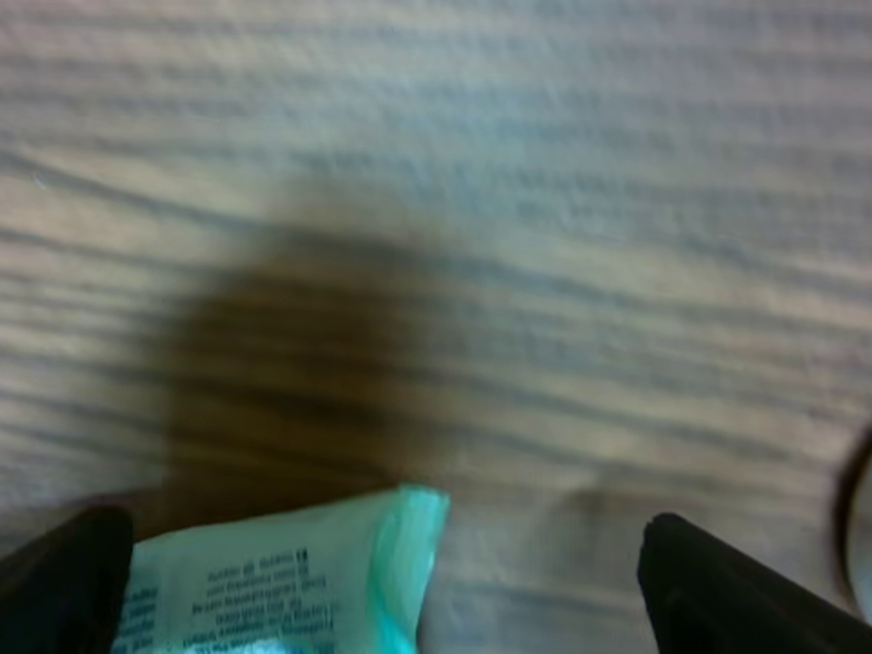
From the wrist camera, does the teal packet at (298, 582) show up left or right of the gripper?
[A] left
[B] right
A
